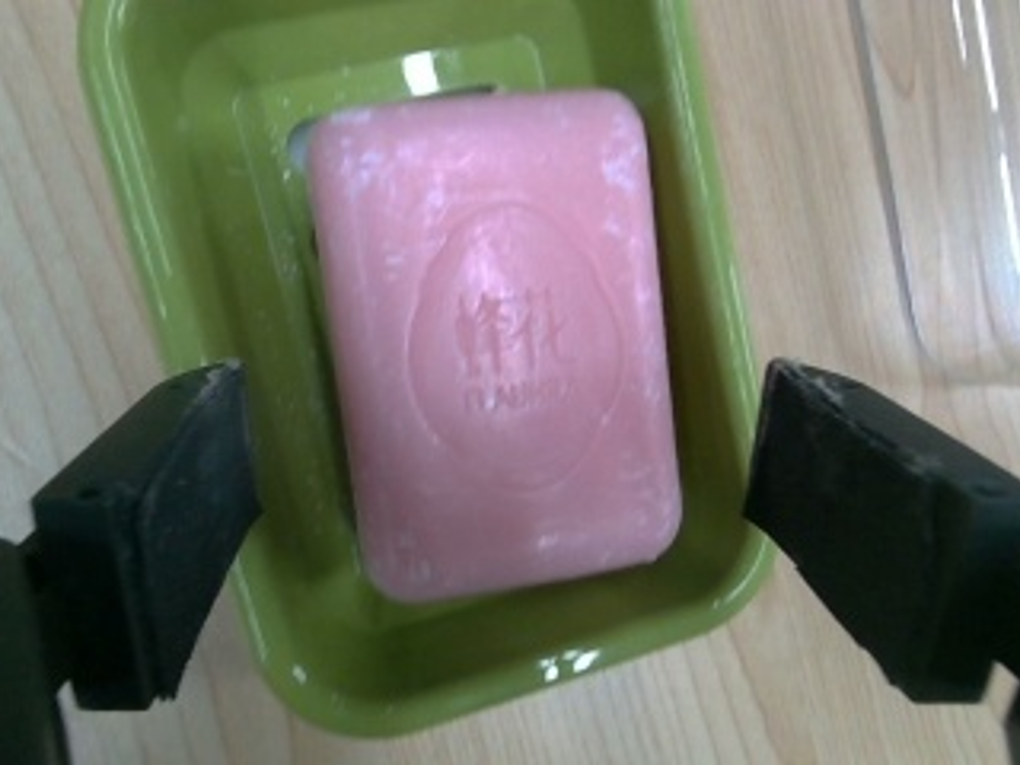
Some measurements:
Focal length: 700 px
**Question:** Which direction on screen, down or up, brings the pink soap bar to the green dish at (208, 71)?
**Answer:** up

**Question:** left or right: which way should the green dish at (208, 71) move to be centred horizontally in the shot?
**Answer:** right

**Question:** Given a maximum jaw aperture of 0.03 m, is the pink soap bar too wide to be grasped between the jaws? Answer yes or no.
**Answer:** yes

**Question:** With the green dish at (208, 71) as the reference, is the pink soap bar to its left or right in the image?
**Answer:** right

